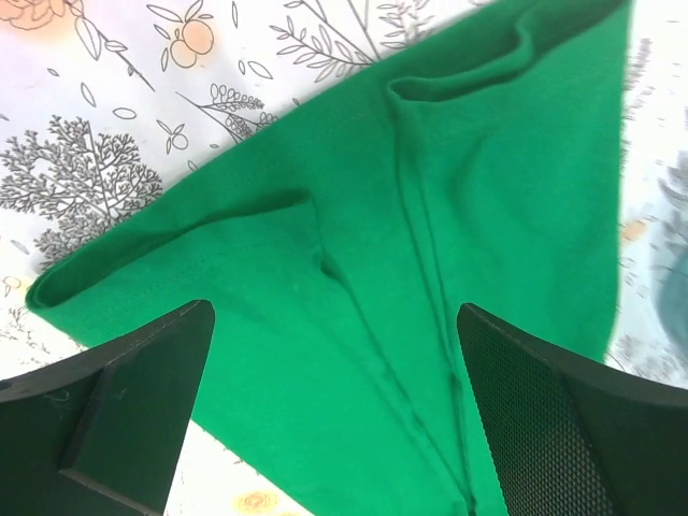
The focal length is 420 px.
depth to point column 269, row 36 (inches) = 5
less depth (point column 646, row 478 vs point column 529, row 285) = point column 646, row 478
point column 591, row 221 or point column 430, row 464 nearer camera = point column 591, row 221
nearest pick (point column 577, row 241, point column 199, row 373) = point column 199, row 373
direct distance point column 529, row 285–point column 269, row 36 (inches) = 7
